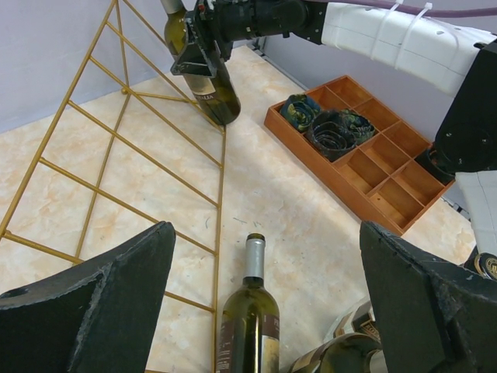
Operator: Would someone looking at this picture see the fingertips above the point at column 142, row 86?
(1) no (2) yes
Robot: 1
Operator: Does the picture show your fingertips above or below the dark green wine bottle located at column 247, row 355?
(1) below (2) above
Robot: 2
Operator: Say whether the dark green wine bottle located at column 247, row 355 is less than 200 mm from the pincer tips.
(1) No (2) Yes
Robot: 1
